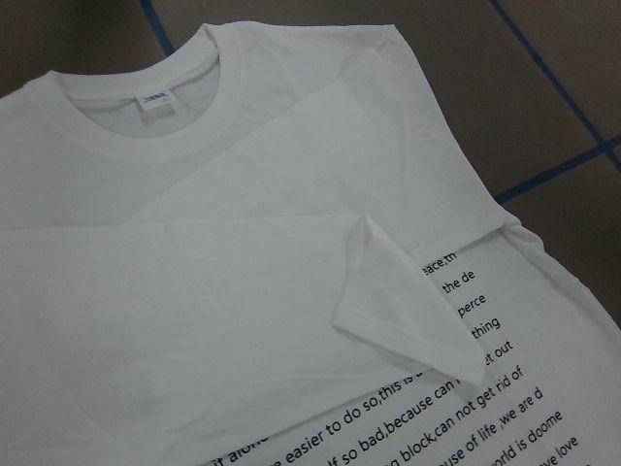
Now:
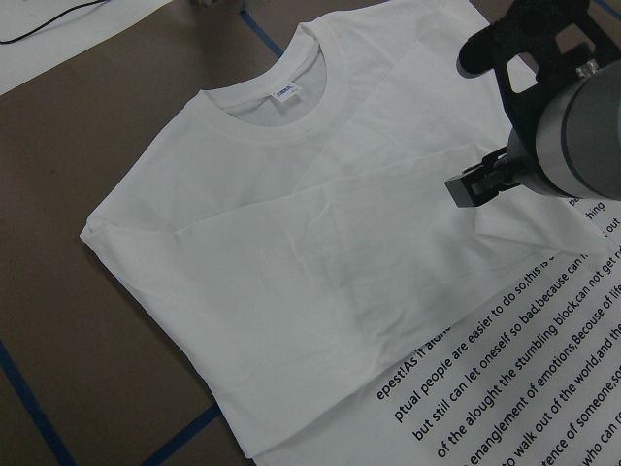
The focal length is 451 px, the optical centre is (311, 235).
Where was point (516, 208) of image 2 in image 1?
[389, 305]
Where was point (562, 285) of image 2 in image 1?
[422, 411]
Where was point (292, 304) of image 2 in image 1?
[66, 369]
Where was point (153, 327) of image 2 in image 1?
out of view
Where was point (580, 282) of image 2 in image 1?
[445, 412]
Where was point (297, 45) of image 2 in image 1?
[192, 48]
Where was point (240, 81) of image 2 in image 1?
[107, 72]
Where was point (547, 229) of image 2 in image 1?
[420, 337]
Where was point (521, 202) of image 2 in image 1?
[398, 299]
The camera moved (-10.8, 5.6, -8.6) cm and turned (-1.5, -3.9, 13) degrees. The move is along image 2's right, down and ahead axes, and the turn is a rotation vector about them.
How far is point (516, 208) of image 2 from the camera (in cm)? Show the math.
Same point in image 1: (389, 305)
Lens distortion: small
Corrected for the turn = (389, 305) rotated by (1.5, 3.9, -13) degrees = (433, 271)
Parallax in x = 433 - 516 = -83 px
Pixels from centre = 433 - 311 = 122 px
Depth = (focal length * move right - pixels from centre * move ahead) / parallax = (451 * (-10.8) - 122 * (-8.6)) / (-83) = (-4870.8 - (-1049.2)) / (-83) = -3821.6 / (-83) = 46.0 cm
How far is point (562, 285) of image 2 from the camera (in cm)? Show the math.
Same point in image 1: (422, 411)
Lens distortion: small
Corrected for the turn = (422, 411) rotated by (1.5, 3.9, -13) degrees = (490, 368)
Parallax in y = 368 - 285 = 83 px
Pixels from centre = 368 - 235 = 133 px
Depth = (focal length * move down - pixels from centre * move ahead) / parallax = (451 * 5.6 - 133 * (-8.6)) / 83 = (2525.6 - (-1143.8)) / 83 = 3669.4 / 83 = 44.2 cm
